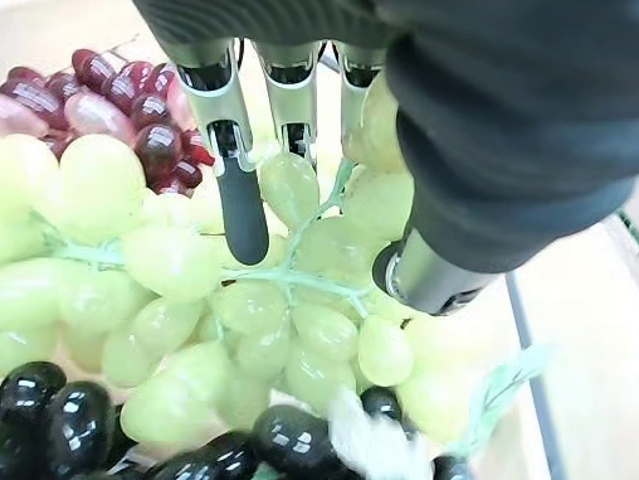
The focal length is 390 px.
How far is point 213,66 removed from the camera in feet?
0.364

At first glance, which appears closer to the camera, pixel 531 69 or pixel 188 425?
pixel 531 69

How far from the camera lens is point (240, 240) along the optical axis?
0.129 meters

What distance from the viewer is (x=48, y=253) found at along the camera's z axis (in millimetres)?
134

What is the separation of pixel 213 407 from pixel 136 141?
0.203 m

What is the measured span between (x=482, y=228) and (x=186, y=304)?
3.79 inches

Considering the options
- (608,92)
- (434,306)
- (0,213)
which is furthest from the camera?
(0,213)

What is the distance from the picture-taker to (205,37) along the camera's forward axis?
0.085 meters

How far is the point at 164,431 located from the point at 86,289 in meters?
0.049

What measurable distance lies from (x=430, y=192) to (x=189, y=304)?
0.296 feet

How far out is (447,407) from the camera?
0.118 metres

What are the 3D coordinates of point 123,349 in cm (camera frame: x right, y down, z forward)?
(-6.1, 3.5, 12.8)

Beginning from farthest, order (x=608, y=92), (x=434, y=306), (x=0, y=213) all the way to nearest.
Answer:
(x=0, y=213)
(x=434, y=306)
(x=608, y=92)

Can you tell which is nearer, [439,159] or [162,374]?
[439,159]

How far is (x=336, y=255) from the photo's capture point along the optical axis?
12.7 centimetres

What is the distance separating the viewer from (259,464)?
4.51 inches

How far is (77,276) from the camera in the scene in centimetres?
12.8

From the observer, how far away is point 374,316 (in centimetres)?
12.5

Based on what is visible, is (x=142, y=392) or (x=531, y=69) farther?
(x=142, y=392)

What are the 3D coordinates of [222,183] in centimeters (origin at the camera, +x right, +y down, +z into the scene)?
(-3.0, -1.7, 12.8)

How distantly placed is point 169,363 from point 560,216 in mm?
115

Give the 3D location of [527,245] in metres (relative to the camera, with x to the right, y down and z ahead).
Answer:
(0.036, 0.001, 0.066)
